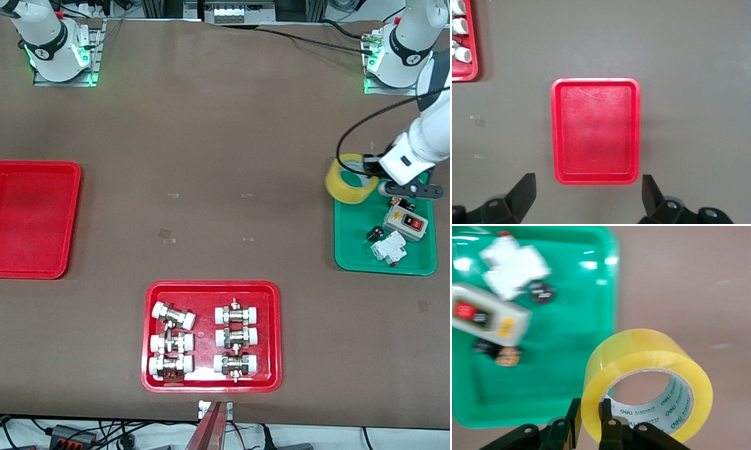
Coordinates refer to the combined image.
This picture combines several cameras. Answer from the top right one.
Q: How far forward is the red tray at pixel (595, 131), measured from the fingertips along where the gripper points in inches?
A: about 16.2 in
